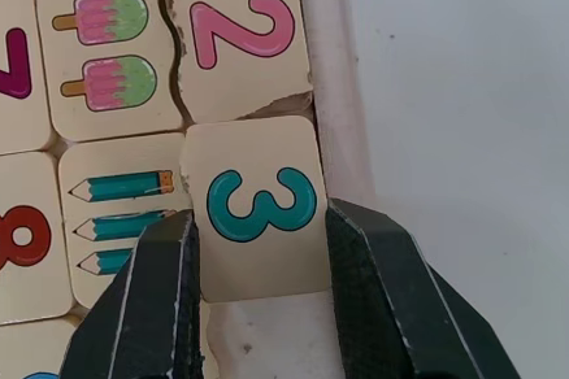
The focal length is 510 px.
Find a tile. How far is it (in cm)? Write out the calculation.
Pixel: (107, 36)
Endpoints: (45, 62), (173, 46)
Size in the image = sqrt((173 - 45)^2 + (62 - 46)^2) = 129 px
Real size: about 2.7 cm
Distance = focal length * real size / size in the image = 510 * 2.7 / 129 = 10.7 cm
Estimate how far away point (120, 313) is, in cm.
6.8
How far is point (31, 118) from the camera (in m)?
0.11
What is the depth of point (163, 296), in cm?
7.1
